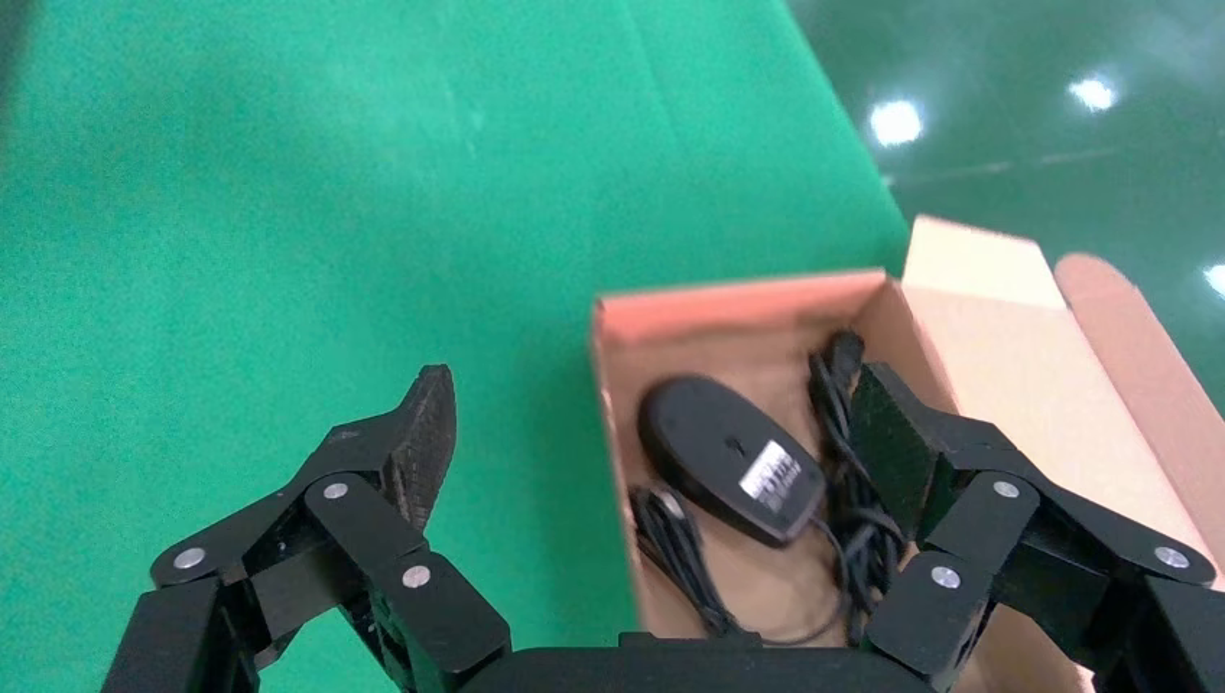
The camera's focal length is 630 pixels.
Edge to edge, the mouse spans 63 millimetres.
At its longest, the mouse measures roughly 109 millimetres.
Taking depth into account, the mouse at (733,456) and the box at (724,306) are 87 millimetres apart.
